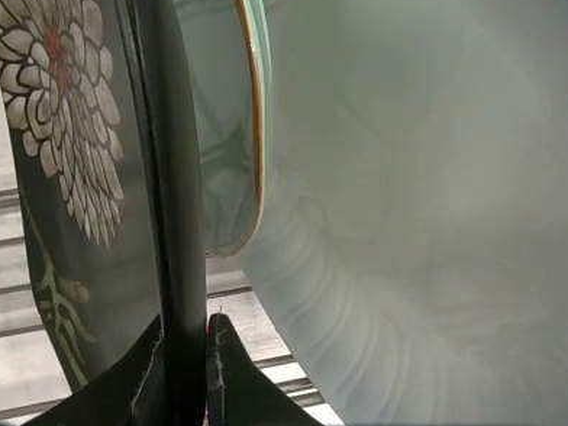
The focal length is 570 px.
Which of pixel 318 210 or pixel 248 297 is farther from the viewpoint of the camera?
pixel 248 297

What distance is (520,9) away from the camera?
147 millimetres

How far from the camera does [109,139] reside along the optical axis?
0.173 m

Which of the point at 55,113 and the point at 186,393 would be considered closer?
the point at 186,393

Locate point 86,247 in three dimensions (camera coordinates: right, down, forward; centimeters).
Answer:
(-7.6, 1.3, 21.2)

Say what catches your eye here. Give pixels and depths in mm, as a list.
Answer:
- big white plate [449, 199]: 201 mm
- mint round plate [220, 97]: 228 mm

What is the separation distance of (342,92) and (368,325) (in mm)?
98

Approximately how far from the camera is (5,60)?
0.225 m

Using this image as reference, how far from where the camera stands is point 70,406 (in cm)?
8.0

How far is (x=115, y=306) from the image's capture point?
19.8cm

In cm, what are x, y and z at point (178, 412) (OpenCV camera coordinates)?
(-2.1, 4.0, 11.0)

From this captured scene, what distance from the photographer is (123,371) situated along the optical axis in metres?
0.096

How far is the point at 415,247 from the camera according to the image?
22.2 centimetres

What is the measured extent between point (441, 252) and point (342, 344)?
0.216ft

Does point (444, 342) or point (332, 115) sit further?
point (332, 115)

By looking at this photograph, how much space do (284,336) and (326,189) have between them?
0.073m

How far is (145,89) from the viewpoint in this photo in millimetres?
99

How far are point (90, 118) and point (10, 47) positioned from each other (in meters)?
0.069
